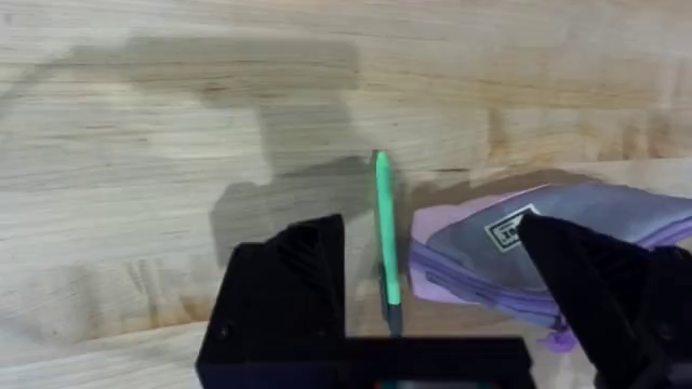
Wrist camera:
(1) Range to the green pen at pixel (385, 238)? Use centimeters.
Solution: 28.1 cm
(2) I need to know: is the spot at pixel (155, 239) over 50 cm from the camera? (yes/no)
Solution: No
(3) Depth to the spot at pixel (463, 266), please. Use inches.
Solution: 9.8 in
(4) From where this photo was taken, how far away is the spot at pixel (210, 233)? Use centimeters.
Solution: 24.7 cm
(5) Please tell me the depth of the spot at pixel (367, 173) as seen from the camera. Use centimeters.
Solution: 27.6 cm
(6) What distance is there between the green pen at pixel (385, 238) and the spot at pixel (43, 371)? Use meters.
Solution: 0.223 m
